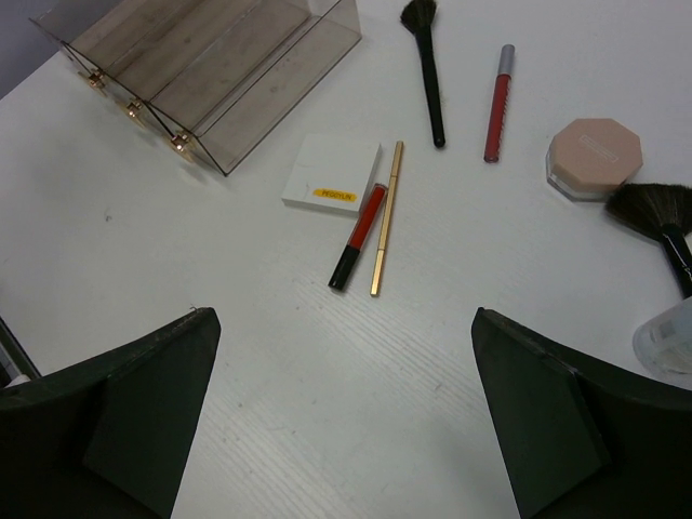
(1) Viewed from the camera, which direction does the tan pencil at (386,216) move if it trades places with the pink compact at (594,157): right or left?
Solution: right
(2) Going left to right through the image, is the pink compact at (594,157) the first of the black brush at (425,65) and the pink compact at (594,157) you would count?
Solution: no
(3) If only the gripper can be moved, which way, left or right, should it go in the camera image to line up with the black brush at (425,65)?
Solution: right
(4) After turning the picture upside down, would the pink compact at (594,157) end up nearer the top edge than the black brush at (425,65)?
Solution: yes
